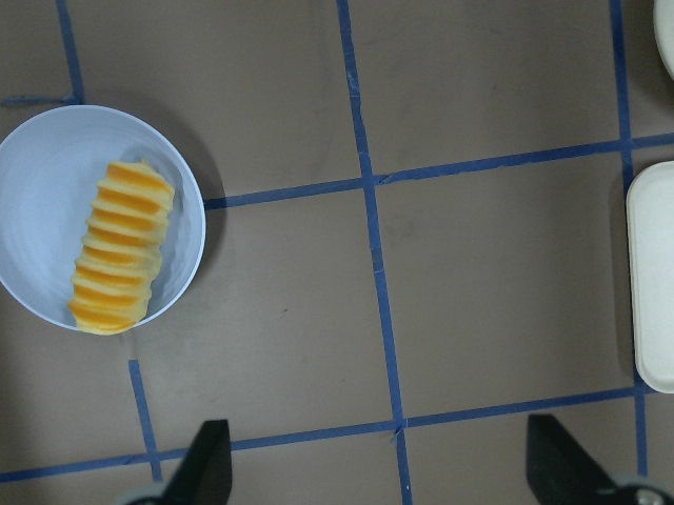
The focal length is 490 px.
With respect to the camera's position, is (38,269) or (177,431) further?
(177,431)

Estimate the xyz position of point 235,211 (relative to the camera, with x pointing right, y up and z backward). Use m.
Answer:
(-0.096, 0.038, -0.455)

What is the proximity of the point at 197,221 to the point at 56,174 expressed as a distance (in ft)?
0.452

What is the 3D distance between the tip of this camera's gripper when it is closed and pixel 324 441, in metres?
0.352

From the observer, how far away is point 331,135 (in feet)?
1.457

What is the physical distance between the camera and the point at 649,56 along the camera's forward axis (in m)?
0.435

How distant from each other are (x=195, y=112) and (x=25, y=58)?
0.516 feet

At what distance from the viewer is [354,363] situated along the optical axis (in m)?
0.475

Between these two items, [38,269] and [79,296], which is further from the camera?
[38,269]

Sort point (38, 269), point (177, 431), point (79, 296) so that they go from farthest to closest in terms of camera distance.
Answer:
point (177, 431) > point (38, 269) > point (79, 296)

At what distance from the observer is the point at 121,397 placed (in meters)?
0.479

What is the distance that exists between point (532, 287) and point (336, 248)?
0.190 meters

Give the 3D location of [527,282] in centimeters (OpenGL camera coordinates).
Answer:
(17.8, -2.8, -46.4)

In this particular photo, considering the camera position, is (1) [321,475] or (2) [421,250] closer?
(2) [421,250]

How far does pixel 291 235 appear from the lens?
1.500 feet

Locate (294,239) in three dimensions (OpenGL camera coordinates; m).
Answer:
(-0.042, 0.012, -0.458)

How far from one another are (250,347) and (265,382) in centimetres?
3.8

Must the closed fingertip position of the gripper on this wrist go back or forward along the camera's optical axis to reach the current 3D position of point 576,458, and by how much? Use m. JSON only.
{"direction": "back", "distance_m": 0.042}

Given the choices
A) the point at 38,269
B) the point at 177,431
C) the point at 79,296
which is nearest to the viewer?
the point at 79,296

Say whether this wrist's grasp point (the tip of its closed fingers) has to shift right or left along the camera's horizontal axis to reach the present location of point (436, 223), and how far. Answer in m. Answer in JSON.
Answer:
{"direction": "right", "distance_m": 0.079}

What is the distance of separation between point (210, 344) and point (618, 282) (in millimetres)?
395

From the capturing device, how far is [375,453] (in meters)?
0.488

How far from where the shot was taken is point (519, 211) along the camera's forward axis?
0.455 metres

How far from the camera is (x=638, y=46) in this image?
0.434 meters

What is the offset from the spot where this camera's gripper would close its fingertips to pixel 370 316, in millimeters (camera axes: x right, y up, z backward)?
(18, -3, -308)

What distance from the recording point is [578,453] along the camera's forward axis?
4.73 inches

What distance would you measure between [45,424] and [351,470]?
0.306 meters
